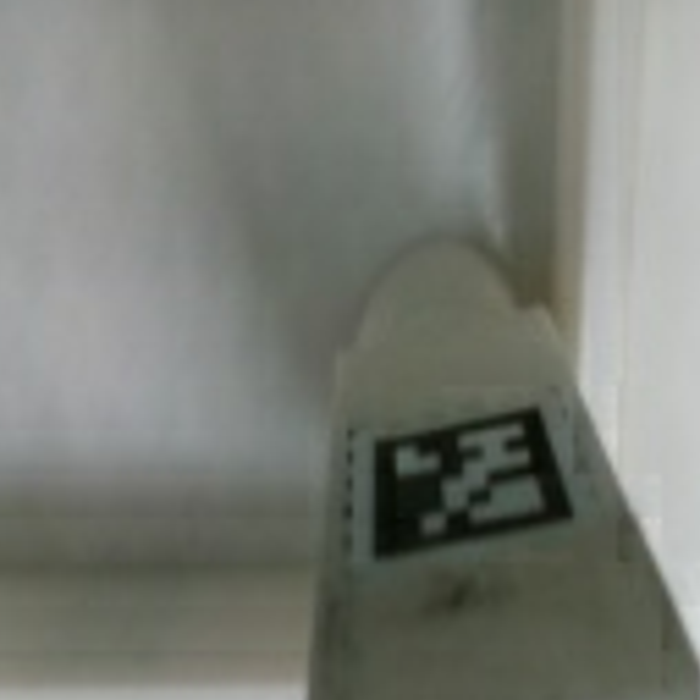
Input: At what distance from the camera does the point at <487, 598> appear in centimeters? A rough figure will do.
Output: It's 8 cm away.
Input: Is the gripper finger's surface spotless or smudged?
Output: It is smudged, with a dark mark on it.
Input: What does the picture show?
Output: A blurry close-up shows a pale gripper finger with a black-and-white square marker in front of a greyish-white surface with pale edges.
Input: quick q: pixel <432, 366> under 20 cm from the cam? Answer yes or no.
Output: Yes
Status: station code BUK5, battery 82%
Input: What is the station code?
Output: BUK5
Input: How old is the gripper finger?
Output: Can't tell from the photo.
